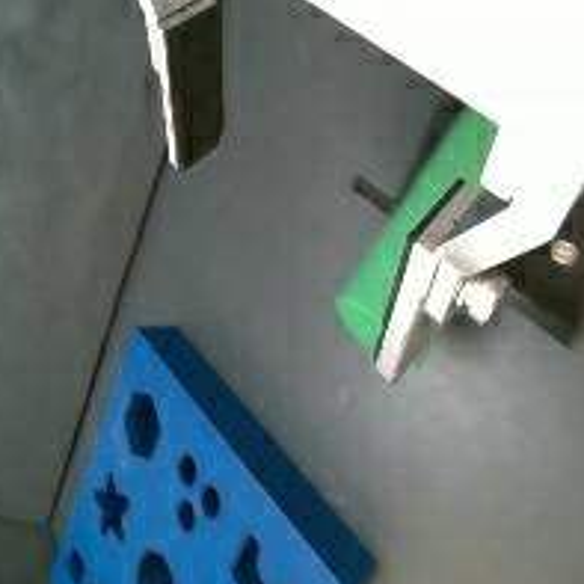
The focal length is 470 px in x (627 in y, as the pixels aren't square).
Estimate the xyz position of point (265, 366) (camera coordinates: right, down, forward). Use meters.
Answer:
(-0.022, 0.045, 0.370)

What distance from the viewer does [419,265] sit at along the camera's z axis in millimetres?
108

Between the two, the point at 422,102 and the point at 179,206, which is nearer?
the point at 422,102

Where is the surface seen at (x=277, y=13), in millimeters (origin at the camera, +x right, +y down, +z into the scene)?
(-12, -165, 377)

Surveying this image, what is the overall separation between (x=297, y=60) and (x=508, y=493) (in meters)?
0.270

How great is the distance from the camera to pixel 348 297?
0.706 ft

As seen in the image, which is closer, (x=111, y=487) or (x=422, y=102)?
(x=422, y=102)

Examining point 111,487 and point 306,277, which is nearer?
point 306,277

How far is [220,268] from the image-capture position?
0.395 metres

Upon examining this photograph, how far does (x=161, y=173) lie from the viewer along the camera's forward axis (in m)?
0.432

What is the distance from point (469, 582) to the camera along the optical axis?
290 millimetres

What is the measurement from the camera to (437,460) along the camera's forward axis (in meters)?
0.303

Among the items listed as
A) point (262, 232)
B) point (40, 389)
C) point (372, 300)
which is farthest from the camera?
point (40, 389)

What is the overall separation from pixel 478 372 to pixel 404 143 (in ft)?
0.400

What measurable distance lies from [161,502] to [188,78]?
0.930 feet

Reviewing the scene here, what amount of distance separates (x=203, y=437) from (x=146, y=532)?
8.7 centimetres

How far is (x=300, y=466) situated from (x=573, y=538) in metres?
0.174

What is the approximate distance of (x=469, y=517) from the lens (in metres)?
0.292

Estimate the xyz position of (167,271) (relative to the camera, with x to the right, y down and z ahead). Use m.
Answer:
(-0.116, -0.014, 0.425)

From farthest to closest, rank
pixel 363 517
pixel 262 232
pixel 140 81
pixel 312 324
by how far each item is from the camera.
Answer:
pixel 140 81 > pixel 262 232 > pixel 312 324 > pixel 363 517

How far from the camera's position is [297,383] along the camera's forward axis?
35.5cm

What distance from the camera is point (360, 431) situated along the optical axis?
32.9cm

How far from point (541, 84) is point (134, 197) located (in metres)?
0.404
